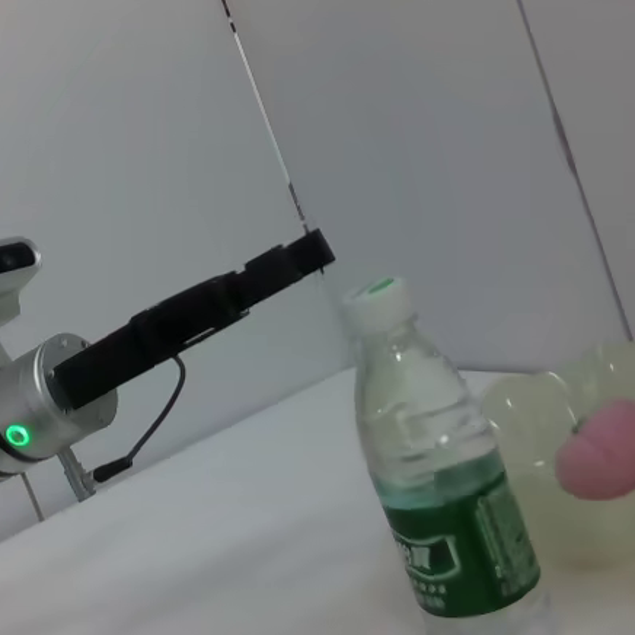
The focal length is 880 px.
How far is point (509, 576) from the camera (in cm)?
39.1
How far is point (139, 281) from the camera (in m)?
0.964
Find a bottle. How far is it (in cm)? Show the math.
Location: (426, 431)
Edges: (376, 487), (496, 446)
Span in the image = √((496 - 376)² + (487 - 446)²) = 127 px
Real span ≈ 5.7 cm
Depth = focal length × real span / span in the image = 880 × 5.7 / 127 = 39.5 cm
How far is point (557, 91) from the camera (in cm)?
65.0
